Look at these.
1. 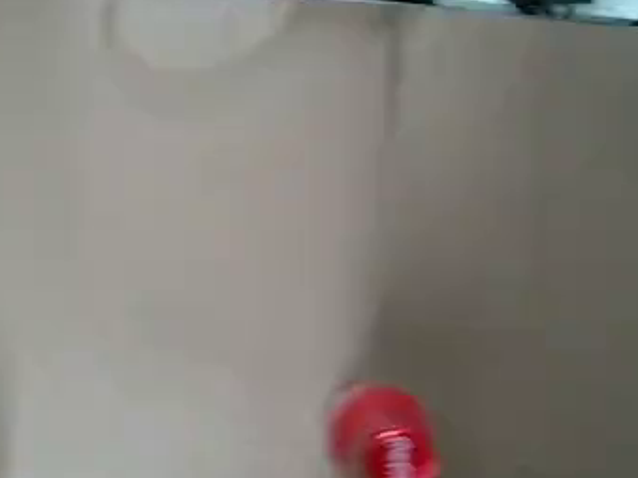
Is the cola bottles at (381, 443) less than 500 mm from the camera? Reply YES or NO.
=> YES
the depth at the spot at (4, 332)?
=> 460 mm
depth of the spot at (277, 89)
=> 487 mm
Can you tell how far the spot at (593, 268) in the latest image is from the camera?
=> 471 mm
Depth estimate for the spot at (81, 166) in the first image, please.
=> 477 mm
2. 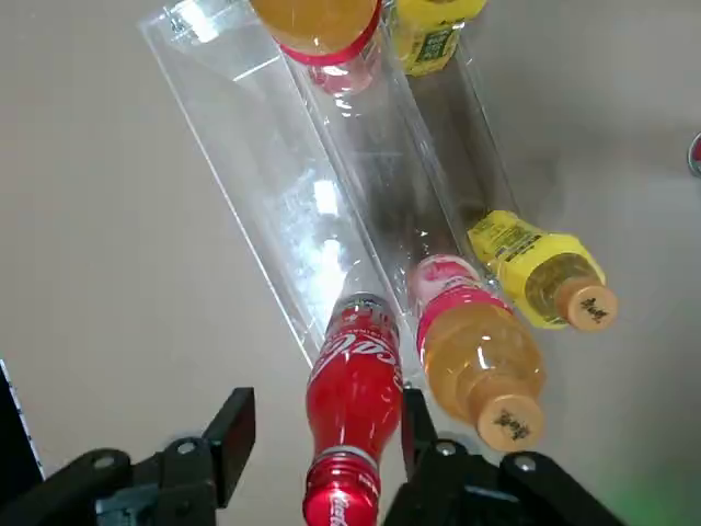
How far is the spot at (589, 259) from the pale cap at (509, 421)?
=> 155 mm
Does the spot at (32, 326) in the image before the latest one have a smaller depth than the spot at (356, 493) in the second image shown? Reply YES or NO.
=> NO
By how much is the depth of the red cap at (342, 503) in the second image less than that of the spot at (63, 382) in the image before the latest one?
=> 309 mm
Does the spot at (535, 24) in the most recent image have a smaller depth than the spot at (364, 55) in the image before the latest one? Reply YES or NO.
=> YES
